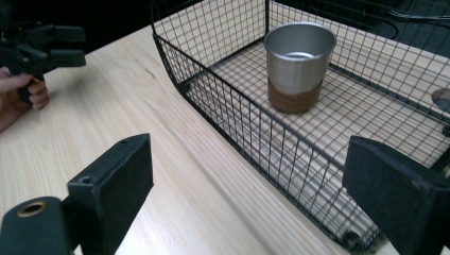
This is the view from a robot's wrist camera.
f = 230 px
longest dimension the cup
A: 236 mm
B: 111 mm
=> B
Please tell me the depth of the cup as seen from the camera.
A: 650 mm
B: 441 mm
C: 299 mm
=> C
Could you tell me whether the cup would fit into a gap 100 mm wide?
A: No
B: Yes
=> B
